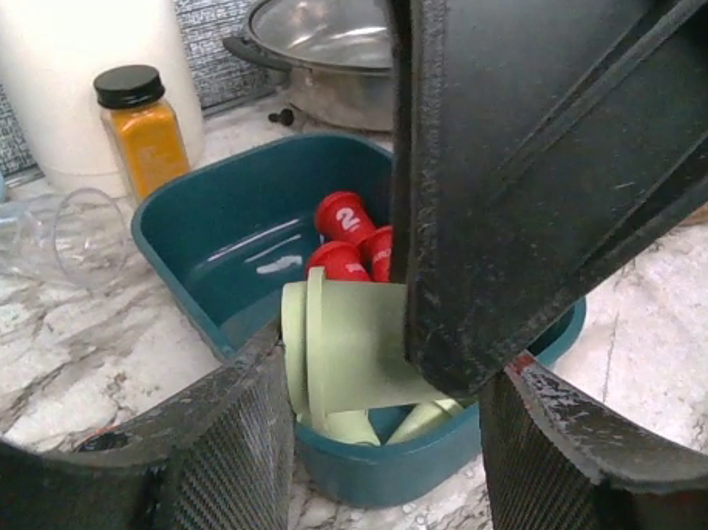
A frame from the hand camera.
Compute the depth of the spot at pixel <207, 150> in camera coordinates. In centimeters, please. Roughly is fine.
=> 54 centimeters.
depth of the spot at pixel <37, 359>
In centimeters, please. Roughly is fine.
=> 36 centimeters.
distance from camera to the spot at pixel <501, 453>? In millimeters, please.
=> 112 millimeters.
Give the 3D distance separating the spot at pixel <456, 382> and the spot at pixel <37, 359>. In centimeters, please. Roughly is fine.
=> 33 centimeters.
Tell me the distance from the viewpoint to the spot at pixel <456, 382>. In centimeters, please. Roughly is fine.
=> 11 centimeters.
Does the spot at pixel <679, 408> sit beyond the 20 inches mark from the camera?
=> Nope.
